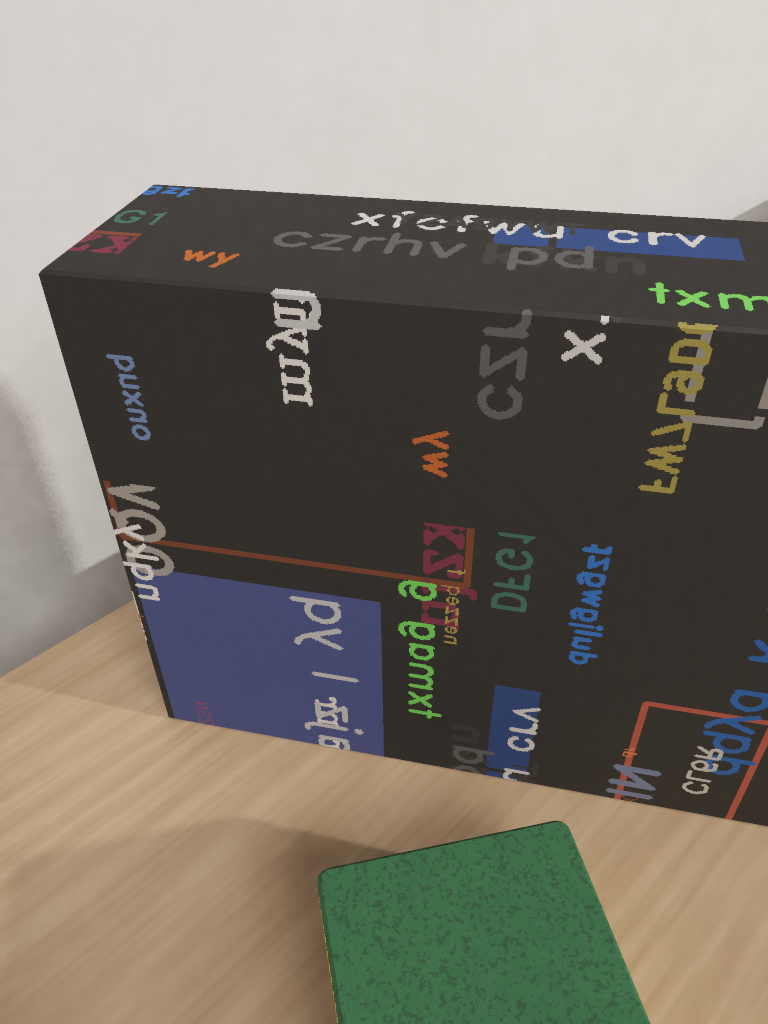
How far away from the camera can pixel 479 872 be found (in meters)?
0.204

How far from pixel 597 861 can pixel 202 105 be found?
11.99 inches

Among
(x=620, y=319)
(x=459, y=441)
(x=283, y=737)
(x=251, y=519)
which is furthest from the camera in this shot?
(x=283, y=737)

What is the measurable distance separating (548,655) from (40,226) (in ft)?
0.764

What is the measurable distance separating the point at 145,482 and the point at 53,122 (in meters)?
0.153

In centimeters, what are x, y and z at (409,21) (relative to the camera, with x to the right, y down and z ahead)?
(1.2, -22.3, 37.3)

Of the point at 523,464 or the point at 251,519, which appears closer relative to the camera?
the point at 523,464

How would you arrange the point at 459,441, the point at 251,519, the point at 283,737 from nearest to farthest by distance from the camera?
1. the point at 459,441
2. the point at 251,519
3. the point at 283,737

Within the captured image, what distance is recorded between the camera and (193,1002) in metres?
0.216

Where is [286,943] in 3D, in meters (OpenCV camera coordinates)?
(-0.027, 0.120, 0.228)

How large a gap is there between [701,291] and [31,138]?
0.232 m

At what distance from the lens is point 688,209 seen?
0.650m

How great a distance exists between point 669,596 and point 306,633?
102 mm

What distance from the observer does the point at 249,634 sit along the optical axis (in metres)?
0.247

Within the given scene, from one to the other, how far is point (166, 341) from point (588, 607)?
12.2cm

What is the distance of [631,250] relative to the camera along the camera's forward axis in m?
0.187

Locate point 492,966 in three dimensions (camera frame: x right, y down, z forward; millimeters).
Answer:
(25, 104, 187)

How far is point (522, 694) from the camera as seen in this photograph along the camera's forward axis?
0.238m

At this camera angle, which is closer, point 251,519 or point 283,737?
point 251,519

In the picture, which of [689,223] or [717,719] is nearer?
[689,223]

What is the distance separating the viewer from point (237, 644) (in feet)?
0.825

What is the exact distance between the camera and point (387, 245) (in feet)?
0.626

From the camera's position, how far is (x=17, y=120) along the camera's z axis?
10.85 inches
